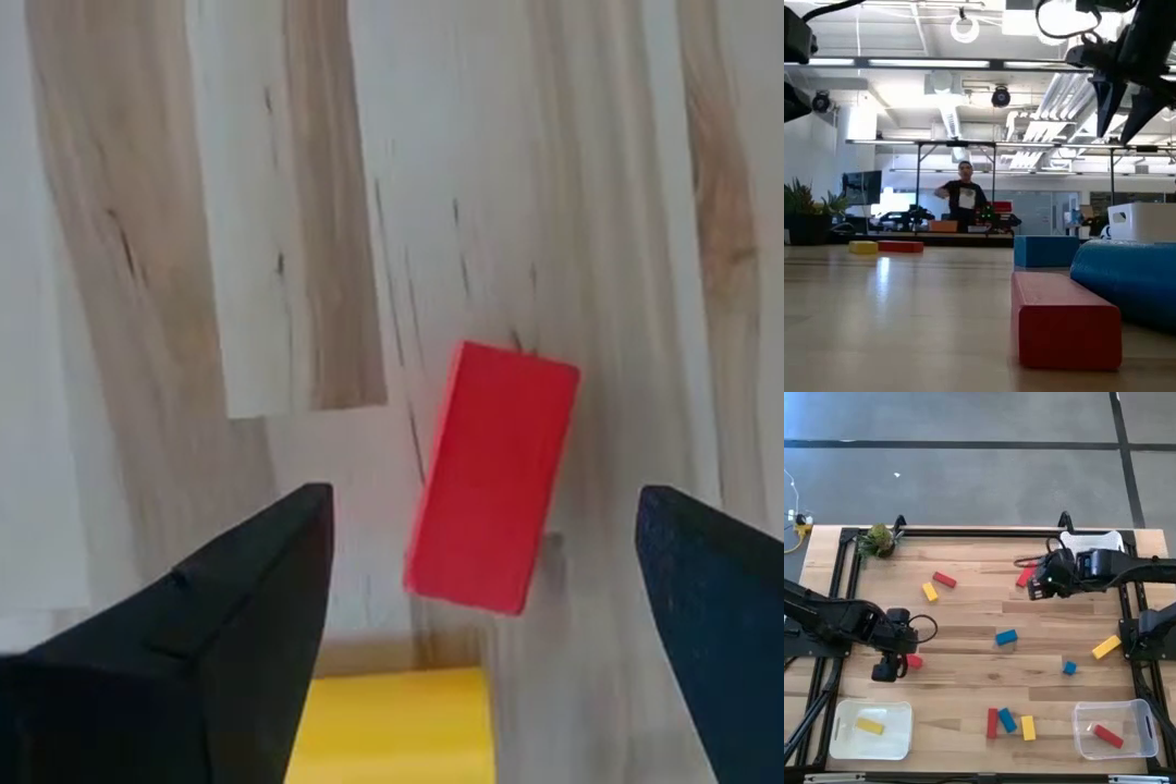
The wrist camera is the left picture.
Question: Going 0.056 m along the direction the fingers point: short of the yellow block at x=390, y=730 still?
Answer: no

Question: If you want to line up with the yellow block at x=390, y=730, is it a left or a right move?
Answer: It's left for the yellow block at x=390, y=730.

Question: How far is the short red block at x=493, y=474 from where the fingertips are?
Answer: I'd put it at 5.6 cm.

